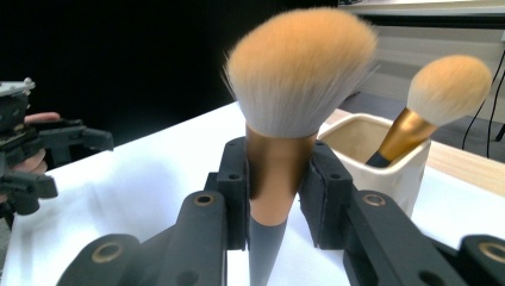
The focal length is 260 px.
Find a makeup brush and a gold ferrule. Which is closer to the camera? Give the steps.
Makeup brush: at (451, 84), depth ≈ 18.7 cm
Gold ferrule: at (411, 130), depth ≈ 21.5 cm
Compare the depths: 18.7 < 21.5
Closer to the camera: makeup brush
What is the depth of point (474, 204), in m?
0.287
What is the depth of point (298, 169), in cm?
8.7
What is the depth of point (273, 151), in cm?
8.0
